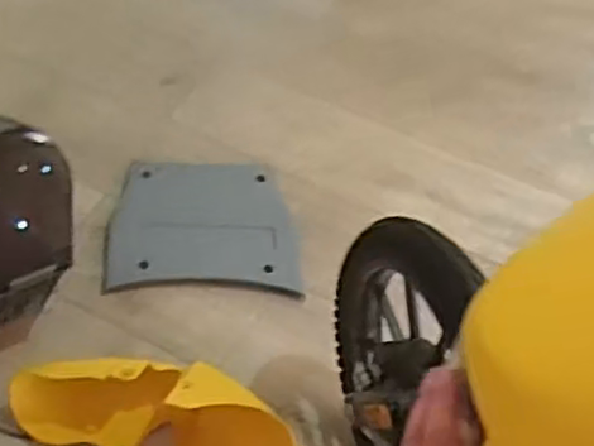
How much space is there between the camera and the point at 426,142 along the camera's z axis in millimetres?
1566

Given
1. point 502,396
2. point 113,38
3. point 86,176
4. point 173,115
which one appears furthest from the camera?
point 113,38

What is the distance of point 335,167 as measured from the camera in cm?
151.6

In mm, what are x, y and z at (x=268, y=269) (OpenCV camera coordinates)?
(-42, 68, 1253)

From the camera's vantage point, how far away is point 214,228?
1.26m

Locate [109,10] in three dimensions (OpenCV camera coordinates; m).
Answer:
(-0.397, -0.451, 1.807)

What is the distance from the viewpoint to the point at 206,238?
1253 millimetres

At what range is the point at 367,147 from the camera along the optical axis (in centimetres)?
155.0

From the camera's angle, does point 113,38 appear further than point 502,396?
Yes

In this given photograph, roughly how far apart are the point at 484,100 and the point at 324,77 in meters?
0.29

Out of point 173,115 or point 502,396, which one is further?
point 173,115

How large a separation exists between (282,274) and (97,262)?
0.896 ft

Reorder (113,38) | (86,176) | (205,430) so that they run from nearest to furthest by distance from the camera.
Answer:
(205,430), (86,176), (113,38)

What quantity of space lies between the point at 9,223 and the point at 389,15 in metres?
0.94

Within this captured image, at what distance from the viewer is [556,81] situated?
1.66 meters

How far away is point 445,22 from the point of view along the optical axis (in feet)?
5.69

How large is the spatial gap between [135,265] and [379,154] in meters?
0.52

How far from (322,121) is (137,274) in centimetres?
51.2

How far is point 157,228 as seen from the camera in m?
1.24

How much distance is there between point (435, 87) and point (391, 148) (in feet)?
0.59

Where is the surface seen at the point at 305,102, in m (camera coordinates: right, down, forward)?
(0.014, -0.219, 1.592)

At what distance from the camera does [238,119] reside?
1521 mm

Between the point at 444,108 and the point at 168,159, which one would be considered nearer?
the point at 168,159
